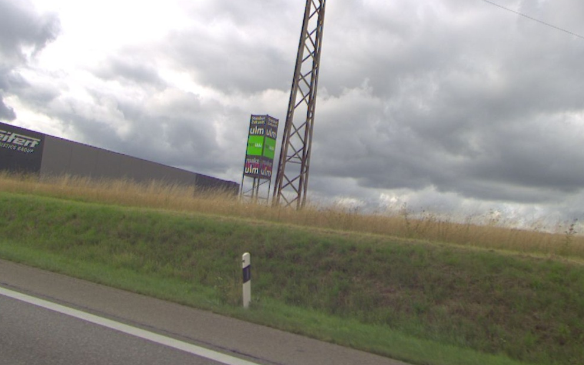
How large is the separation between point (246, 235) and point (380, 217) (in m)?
3.85

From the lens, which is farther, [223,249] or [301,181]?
[301,181]

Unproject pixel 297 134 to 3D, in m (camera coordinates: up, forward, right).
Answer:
(1.64, 20.86, 0.18)

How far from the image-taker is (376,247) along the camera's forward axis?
1192cm

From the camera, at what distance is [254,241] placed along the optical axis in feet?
43.2

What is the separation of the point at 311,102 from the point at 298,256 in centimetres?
1060

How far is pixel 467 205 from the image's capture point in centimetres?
1518

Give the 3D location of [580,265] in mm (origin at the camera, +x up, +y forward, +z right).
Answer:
(-1462, 10577, 5279)

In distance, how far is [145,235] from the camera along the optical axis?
47.4 ft

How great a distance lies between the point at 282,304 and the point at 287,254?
1831 millimetres

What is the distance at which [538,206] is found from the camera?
15.5 meters

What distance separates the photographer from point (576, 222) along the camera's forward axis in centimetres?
1427

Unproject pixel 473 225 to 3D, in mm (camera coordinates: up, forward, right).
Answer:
(-1069, 14800, 4639)

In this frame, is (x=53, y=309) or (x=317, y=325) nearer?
(x=53, y=309)

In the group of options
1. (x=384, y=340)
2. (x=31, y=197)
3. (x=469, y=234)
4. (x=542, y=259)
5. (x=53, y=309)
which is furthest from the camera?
(x=31, y=197)

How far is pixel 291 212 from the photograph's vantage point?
16.6 metres

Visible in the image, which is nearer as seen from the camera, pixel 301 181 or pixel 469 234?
pixel 469 234

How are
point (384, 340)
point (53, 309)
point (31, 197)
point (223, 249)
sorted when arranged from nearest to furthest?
point (53, 309)
point (384, 340)
point (223, 249)
point (31, 197)

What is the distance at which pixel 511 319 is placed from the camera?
9419mm

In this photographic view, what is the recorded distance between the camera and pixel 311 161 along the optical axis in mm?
20889

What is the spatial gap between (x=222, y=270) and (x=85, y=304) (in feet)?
14.8

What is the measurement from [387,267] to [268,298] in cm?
239

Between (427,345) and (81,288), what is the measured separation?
218 inches
